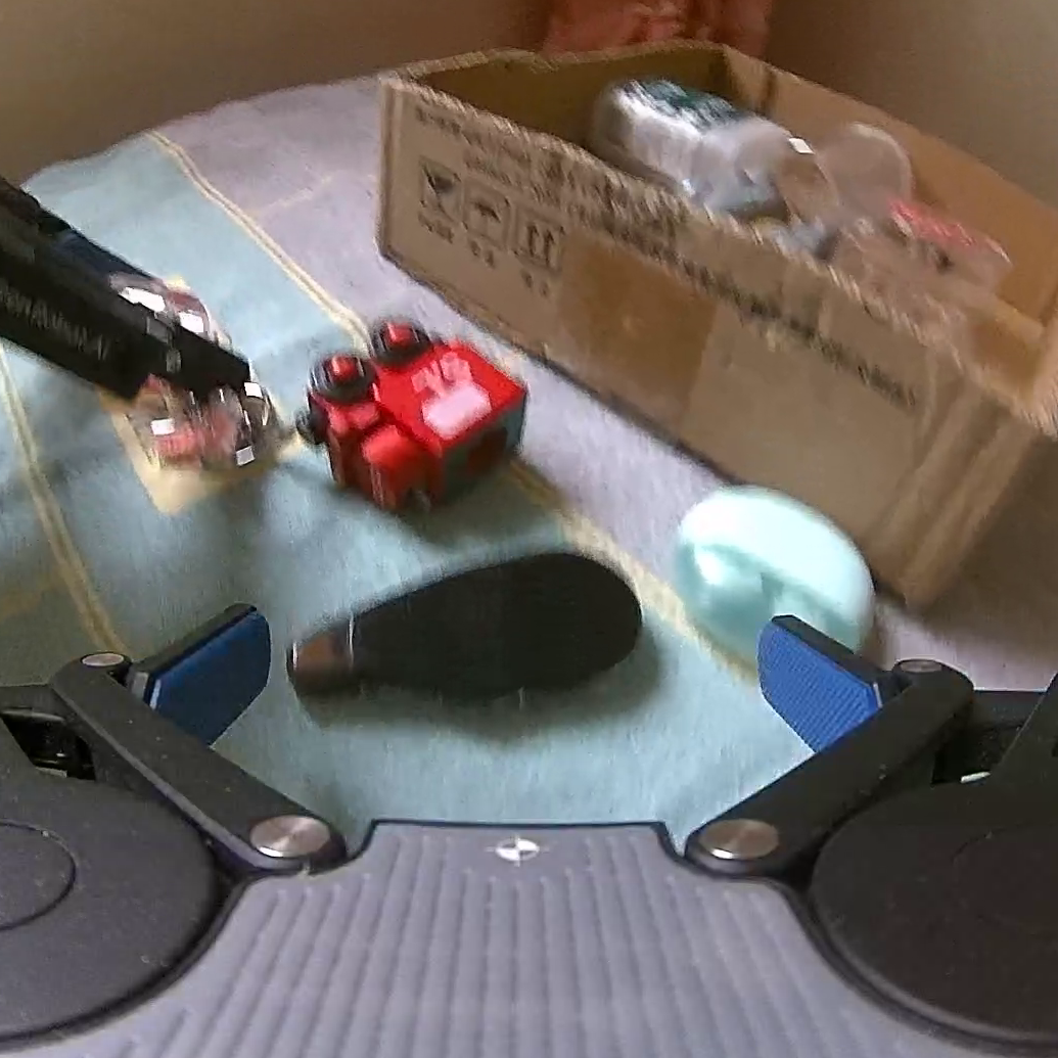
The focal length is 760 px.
<question>How much jaw opening does the red toy train require? A rough figure will do.</question>
<answer>Around 54 mm.</answer>
<question>Range to the cardboard box? A rough figure will do.</question>
<answer>Around 206 mm.</answer>
<question>How far is the red toy train at x=415, y=418 from the cardboard box at x=744, y=350? A rough figure will do.</question>
<answer>Around 93 mm.</answer>
